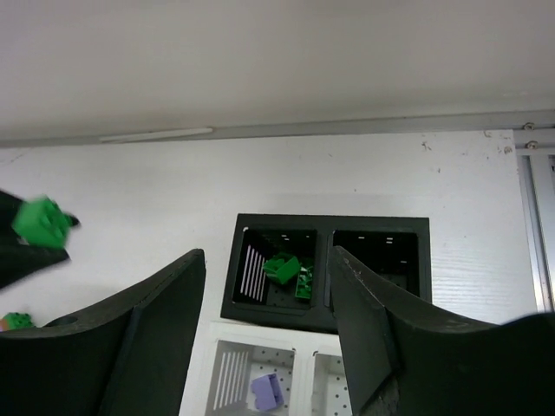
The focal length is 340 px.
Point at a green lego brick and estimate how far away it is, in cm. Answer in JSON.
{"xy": [41, 223], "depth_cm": 26.5}
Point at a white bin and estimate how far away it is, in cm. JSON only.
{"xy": [241, 363], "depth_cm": 36.8}
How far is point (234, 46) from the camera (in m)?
0.43
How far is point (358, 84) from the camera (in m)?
0.47
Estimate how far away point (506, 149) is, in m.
0.44
